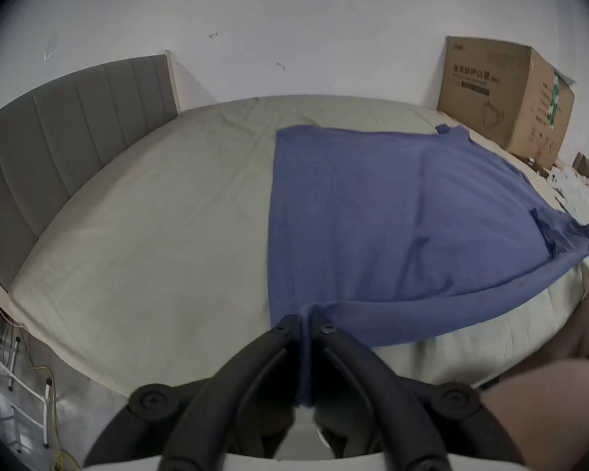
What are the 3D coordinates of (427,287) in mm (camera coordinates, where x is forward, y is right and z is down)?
(153, 113, 46)

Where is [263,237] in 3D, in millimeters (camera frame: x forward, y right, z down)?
(217, -32, 2)

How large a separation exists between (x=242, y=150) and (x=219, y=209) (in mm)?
187

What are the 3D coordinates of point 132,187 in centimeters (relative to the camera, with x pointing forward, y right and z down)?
(32.2, -31.4, -9.1)

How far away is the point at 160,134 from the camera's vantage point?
59.8 centimetres

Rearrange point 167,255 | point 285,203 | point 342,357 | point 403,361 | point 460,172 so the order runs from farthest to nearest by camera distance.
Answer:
point 460,172 > point 285,203 > point 167,255 > point 403,361 > point 342,357

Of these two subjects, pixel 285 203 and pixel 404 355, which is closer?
pixel 404 355

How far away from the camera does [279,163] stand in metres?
0.324

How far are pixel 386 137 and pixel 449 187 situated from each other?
0.622 feet

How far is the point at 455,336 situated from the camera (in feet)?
0.404

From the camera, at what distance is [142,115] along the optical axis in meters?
0.614

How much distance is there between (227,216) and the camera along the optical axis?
242 mm

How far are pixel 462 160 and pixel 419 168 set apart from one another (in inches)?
5.75

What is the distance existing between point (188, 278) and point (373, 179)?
0.257 meters

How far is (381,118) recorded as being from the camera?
56.7 cm

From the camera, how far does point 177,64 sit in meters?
0.745

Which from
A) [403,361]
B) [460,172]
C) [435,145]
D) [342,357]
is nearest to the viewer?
[342,357]

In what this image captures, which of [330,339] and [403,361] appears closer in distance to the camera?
[330,339]

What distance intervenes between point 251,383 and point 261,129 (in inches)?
20.42

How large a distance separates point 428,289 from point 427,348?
5.1 cm

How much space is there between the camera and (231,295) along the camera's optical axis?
17.1cm

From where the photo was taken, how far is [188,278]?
183mm

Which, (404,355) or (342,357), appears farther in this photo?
(404,355)
